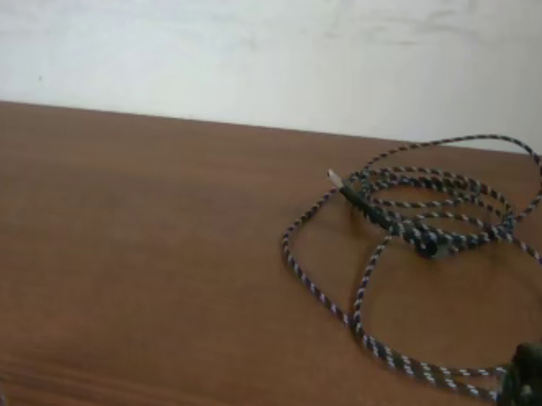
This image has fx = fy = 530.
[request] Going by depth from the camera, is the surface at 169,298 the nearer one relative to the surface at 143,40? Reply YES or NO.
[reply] YES
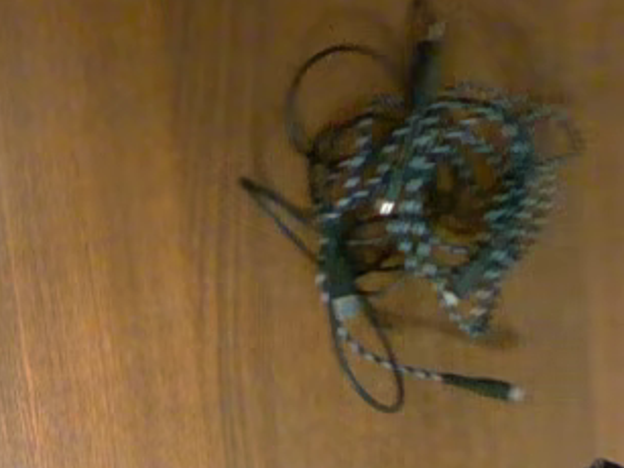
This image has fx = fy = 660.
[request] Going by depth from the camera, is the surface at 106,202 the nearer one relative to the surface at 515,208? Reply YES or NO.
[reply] YES
